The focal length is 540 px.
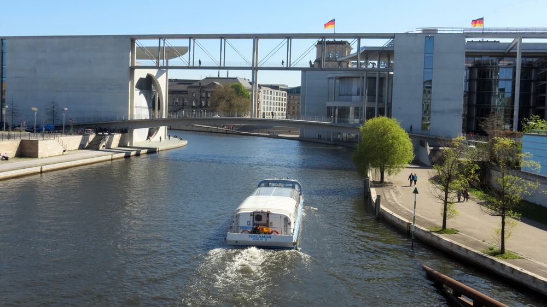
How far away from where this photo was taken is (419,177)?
46500mm

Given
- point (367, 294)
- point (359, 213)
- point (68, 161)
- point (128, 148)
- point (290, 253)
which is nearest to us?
point (367, 294)

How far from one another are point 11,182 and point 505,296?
1434 inches

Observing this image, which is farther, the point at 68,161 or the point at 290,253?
the point at 68,161

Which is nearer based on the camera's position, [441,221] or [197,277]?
[197,277]

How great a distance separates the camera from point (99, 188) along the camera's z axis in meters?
40.5

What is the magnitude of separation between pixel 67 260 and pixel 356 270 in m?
12.3

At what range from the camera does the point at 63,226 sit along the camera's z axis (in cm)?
2833

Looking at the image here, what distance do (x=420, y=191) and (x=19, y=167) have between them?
3313cm

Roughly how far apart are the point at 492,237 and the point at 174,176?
30.7m

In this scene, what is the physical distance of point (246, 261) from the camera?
22.8 metres

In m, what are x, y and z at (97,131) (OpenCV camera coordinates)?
(-23.95, -2.94, 73.12)

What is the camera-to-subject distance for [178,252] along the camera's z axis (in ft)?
79.5

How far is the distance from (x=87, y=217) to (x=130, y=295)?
12608 millimetres

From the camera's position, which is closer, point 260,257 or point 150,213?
point 260,257

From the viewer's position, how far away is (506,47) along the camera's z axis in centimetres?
7375

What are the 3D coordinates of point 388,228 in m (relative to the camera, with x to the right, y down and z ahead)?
(6.36, 4.15, 29.66)

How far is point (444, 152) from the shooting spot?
29047 mm

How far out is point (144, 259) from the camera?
76.1 feet

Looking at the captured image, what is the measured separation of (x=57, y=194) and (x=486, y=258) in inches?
1108

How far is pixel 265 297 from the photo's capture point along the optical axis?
19266 millimetres

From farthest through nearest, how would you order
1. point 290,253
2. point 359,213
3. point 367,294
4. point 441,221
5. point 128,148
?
point 128,148 → point 359,213 → point 441,221 → point 290,253 → point 367,294

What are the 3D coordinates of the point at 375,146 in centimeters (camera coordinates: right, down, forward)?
(842, -56, 4431)
